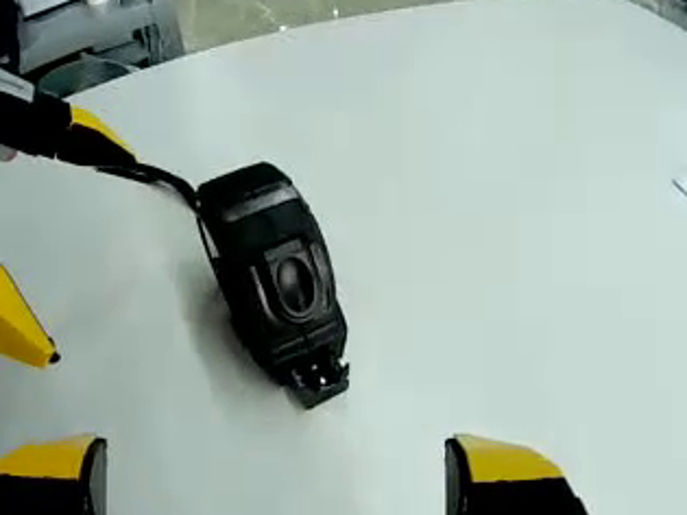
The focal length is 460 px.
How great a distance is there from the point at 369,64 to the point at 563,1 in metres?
0.497

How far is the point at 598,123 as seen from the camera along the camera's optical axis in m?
0.390

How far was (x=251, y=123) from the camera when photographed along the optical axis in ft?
1.256

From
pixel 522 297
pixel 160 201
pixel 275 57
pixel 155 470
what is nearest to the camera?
pixel 155 470

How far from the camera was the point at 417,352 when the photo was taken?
23.7 cm

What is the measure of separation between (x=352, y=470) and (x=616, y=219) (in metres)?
0.256

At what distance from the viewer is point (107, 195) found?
323 mm

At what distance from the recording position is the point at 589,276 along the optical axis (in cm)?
26.9

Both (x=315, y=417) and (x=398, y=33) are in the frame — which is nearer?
(x=315, y=417)

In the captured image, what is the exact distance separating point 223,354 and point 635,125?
437mm

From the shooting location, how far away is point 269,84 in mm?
434

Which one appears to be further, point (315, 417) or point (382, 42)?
point (382, 42)

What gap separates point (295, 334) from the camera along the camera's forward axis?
0.203 meters

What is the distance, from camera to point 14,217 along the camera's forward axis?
307mm

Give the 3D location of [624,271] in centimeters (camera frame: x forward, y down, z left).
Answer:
(27.0, 1.3, -19.1)

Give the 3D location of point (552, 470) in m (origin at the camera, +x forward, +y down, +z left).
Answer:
(0.088, 0.047, -0.048)

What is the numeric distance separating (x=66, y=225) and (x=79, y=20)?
0.824m

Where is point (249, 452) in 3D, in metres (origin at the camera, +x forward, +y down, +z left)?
(0.199, 0.091, 0.040)

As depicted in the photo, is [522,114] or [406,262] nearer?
[406,262]

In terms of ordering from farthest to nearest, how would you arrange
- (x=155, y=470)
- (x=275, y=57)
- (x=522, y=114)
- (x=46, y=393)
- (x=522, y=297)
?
1. (x=275, y=57)
2. (x=522, y=114)
3. (x=522, y=297)
4. (x=46, y=393)
5. (x=155, y=470)

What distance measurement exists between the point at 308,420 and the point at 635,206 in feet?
0.957

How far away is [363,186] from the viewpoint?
0.325m

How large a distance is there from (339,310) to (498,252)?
4.98 inches
